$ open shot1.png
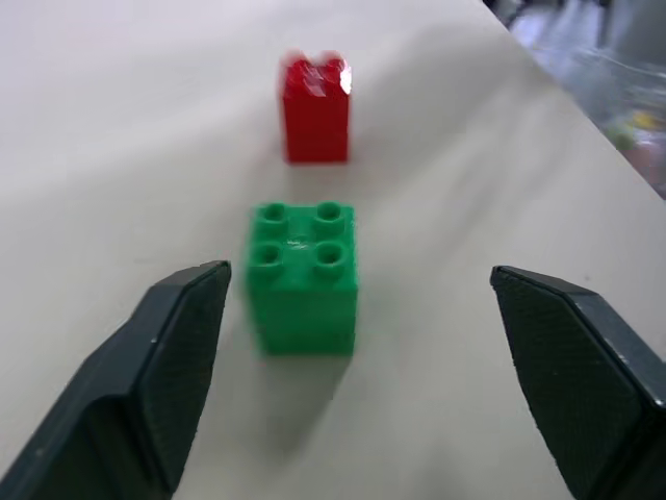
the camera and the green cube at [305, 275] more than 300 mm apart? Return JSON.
{"value": false}
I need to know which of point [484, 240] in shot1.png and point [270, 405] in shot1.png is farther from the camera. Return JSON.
{"value": "point [484, 240] in shot1.png"}
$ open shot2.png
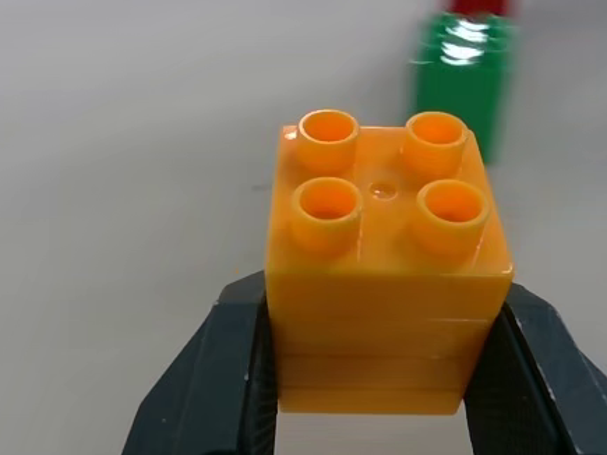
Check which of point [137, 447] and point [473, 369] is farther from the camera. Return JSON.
{"value": "point [473, 369]"}
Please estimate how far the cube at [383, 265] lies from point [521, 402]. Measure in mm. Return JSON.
{"value_mm": 24}
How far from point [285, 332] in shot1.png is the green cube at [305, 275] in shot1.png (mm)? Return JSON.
{"value_mm": 24}
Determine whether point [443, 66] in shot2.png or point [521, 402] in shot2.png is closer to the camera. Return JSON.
{"value": "point [521, 402] in shot2.png"}
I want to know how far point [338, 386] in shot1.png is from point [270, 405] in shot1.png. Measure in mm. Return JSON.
{"value_mm": 21}
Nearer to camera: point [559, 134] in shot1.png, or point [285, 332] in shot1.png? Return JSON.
{"value": "point [285, 332] in shot1.png"}
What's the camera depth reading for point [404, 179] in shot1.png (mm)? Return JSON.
{"value_mm": 196}
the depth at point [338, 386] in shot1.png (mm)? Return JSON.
{"value_mm": 127}
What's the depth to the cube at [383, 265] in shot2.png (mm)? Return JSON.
{"value_mm": 73}
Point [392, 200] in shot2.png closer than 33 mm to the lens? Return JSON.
{"value": false}
